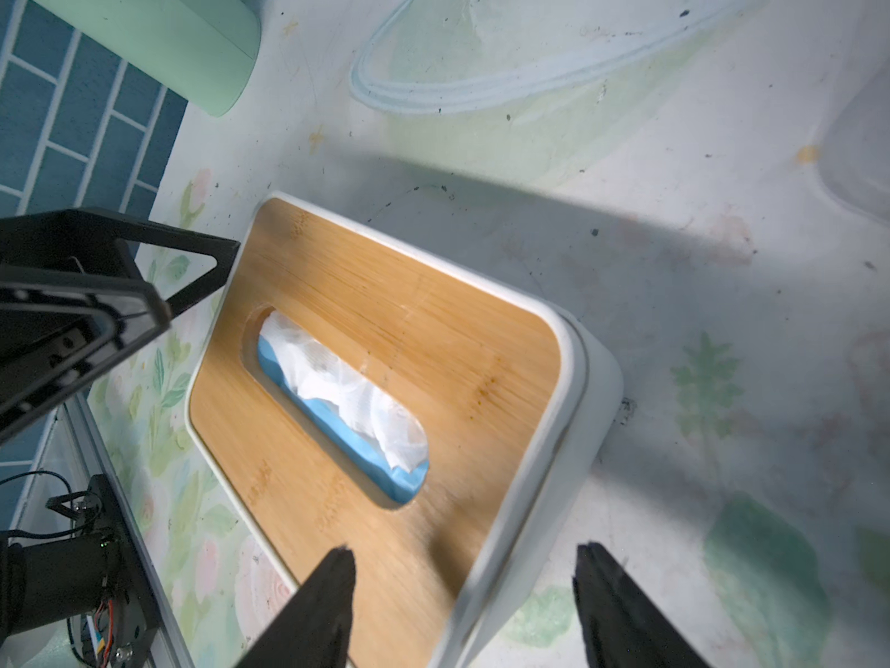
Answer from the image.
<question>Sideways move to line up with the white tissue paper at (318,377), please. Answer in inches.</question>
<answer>left: 2.1</answer>
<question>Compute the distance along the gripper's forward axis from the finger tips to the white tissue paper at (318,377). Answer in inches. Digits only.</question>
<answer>2.4</answer>
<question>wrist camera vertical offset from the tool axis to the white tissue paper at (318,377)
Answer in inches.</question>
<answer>up: 0.5</answer>
